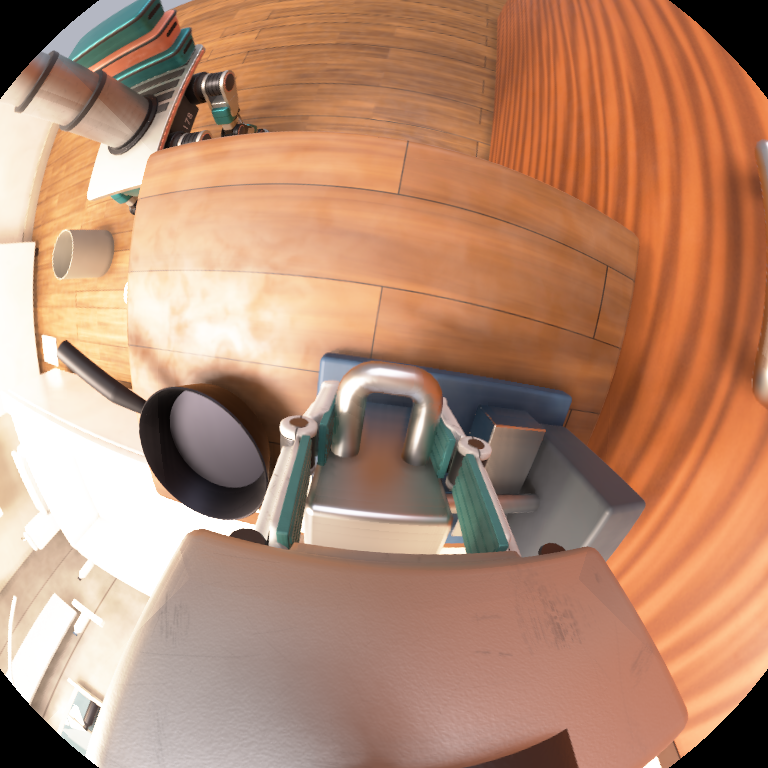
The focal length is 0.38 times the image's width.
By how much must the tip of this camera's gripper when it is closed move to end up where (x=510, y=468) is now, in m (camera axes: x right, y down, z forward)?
(0.103, 0.049, 0.041)

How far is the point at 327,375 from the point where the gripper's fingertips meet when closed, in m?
0.074

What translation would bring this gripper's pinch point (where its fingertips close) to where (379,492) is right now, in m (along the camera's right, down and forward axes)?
(-0.002, 0.030, -0.044)

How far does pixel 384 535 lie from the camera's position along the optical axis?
0.116 meters

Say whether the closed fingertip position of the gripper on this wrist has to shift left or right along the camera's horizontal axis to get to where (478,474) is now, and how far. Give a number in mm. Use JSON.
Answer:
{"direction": "right", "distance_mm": 39}

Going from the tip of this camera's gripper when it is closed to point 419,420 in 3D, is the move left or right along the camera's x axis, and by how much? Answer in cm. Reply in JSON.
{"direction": "right", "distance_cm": 1.8}

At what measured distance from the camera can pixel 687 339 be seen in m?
0.197

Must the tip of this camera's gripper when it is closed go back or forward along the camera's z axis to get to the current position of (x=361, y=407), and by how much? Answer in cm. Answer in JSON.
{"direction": "back", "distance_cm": 2.8}

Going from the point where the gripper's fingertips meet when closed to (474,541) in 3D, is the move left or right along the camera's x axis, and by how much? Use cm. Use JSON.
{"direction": "right", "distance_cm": 3.3}

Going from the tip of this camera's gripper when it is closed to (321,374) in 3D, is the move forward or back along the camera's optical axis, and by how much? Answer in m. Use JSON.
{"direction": "forward", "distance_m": 0.053}

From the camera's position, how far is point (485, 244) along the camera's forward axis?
213 mm

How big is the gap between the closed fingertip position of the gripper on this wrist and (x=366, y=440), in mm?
17

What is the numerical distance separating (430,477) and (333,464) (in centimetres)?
5.1

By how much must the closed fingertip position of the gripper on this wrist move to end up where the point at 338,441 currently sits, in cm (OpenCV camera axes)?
(-2.3, 1.0, -2.3)

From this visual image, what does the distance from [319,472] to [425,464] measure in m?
0.059

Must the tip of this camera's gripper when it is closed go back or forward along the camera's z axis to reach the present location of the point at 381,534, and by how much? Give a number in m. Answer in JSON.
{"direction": "back", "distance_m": 0.056}

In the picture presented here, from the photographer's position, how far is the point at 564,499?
0.556 feet

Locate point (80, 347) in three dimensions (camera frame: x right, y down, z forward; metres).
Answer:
(-1.842, -0.222, 1.039)

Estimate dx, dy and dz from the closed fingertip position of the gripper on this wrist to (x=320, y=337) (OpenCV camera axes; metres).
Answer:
(-0.053, -0.059, 0.065)

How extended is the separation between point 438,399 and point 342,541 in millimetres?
83
